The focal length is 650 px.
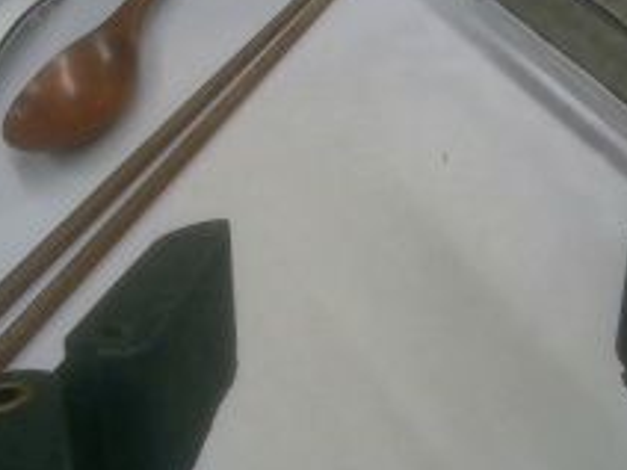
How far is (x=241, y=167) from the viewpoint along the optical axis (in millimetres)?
242

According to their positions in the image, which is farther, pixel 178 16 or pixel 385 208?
pixel 178 16

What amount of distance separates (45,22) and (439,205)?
19.4cm

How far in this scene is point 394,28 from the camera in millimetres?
264

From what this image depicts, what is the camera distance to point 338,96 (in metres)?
0.251

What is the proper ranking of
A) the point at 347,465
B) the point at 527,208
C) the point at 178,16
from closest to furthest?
1. the point at 347,465
2. the point at 527,208
3. the point at 178,16

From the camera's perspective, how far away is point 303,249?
223mm

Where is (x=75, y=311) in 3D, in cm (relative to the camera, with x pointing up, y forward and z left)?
(-2.6, 22.3, 7.9)

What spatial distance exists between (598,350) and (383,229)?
0.080 m

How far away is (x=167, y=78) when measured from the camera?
26.7 centimetres

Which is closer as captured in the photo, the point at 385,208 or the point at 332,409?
the point at 332,409

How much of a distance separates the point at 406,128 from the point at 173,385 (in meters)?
0.183

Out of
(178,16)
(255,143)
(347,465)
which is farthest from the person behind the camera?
(178,16)

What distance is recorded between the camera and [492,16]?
0.852 feet

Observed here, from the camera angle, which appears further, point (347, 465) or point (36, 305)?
point (36, 305)

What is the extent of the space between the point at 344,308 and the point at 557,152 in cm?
9.6

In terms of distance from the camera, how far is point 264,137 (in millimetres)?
247

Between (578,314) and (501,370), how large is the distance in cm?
3.1

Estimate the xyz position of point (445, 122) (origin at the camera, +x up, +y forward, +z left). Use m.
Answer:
(0.042, 0.239, -0.050)

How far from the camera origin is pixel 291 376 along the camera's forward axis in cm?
20.4

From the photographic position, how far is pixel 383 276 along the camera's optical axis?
0.214 m

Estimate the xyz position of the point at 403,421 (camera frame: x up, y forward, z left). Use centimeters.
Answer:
(-5.6, 19.2, -2.7)

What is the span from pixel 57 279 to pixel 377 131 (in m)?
0.124
